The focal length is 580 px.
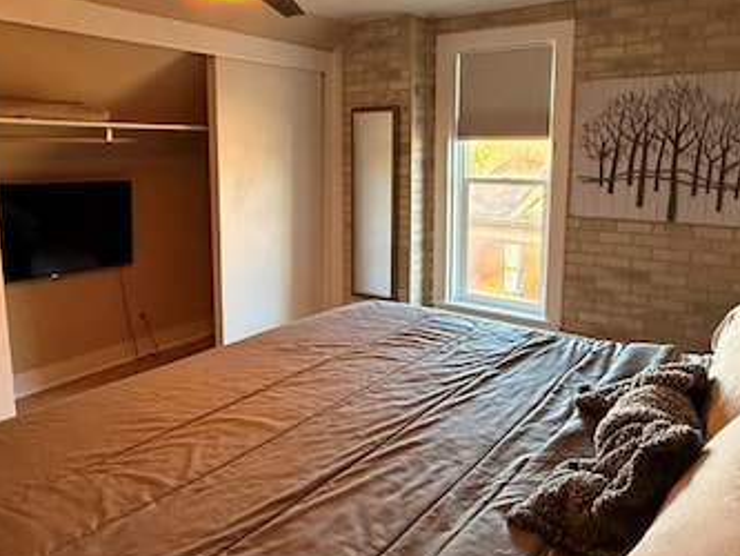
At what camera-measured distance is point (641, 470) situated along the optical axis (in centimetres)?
110

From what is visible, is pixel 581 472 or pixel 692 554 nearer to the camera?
pixel 692 554

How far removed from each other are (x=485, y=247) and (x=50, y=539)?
10.5ft

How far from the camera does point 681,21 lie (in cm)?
290

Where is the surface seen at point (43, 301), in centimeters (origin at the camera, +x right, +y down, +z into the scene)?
(-208, 13, 392)

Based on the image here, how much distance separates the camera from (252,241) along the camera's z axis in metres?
4.03

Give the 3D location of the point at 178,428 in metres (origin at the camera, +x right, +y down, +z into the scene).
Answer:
(-0.50, 0.39, 1.63)

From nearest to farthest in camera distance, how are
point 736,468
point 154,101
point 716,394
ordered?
point 736,468 < point 716,394 < point 154,101

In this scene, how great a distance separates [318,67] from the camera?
4105 millimetres

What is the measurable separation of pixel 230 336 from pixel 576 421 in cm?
284

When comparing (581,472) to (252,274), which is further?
(252,274)

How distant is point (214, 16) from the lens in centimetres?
340

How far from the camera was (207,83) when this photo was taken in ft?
12.3

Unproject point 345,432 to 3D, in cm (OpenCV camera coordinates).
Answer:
(-6, 40, 160)

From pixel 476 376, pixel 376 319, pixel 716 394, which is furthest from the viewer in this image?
pixel 376 319

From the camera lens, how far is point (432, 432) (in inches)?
62.9

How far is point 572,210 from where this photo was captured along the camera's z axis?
3.41m

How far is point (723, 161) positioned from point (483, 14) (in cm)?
168

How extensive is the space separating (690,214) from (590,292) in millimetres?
720

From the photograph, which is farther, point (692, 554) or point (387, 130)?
point (387, 130)

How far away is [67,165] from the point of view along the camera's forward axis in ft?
12.6

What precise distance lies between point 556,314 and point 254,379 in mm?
2262

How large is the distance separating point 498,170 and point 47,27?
265 cm
